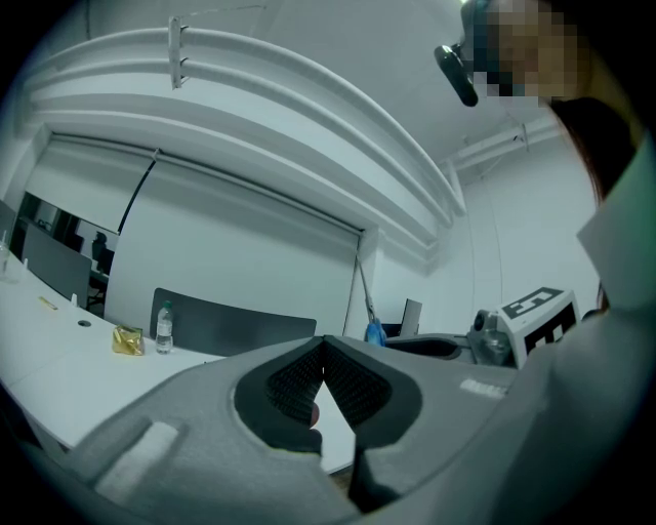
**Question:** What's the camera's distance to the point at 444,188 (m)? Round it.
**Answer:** 0.95

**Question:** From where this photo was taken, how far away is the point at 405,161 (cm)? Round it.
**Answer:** 146

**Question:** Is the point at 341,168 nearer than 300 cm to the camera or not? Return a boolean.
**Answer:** True

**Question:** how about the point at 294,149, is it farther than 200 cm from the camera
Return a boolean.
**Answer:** False

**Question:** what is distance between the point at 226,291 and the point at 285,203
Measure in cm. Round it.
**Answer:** 75

